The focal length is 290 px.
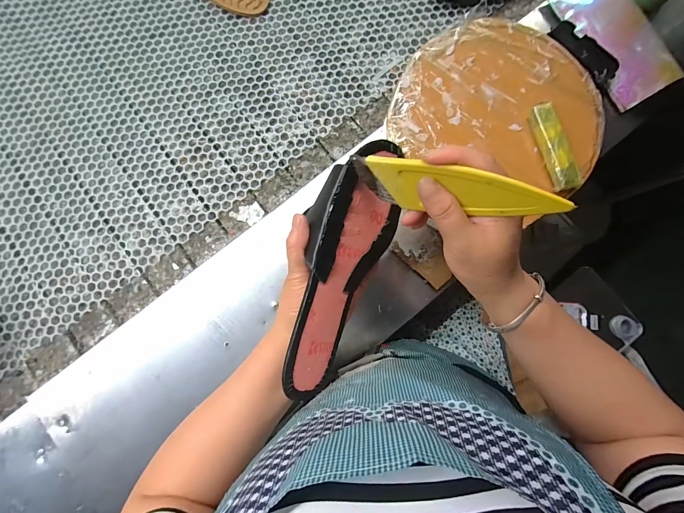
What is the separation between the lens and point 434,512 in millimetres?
154

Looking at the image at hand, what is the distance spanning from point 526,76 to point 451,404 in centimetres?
38.2

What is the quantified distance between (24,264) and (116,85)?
30.8 cm

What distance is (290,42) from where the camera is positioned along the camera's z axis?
0.47 meters

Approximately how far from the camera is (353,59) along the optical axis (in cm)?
46.8

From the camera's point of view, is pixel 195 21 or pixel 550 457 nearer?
pixel 550 457

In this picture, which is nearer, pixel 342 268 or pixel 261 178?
pixel 342 268

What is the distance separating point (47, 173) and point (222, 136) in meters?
0.27

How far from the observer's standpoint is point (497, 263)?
0.22m

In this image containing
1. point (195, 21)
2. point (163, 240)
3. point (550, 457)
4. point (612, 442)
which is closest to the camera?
point (550, 457)

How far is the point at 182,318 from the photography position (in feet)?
1.31

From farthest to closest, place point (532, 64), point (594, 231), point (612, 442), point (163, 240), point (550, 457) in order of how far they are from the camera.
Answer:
1. point (594, 231)
2. point (163, 240)
3. point (532, 64)
4. point (612, 442)
5. point (550, 457)

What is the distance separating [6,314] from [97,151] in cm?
26.7

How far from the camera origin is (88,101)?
18.29 inches

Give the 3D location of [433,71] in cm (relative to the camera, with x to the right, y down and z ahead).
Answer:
(11.1, -22.4, 35.1)

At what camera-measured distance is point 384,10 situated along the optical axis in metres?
0.48

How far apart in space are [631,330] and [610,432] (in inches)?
31.19

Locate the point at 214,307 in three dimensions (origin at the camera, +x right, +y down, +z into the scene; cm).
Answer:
(-17.7, 7.1, 40.1)

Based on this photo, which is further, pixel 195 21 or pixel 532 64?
pixel 195 21

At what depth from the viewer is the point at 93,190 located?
0.44 meters

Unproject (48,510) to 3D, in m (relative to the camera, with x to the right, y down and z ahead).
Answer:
(-0.366, 0.317, 0.361)

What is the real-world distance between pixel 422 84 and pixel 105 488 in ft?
2.11

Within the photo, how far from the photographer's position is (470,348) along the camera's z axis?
1.488 feet
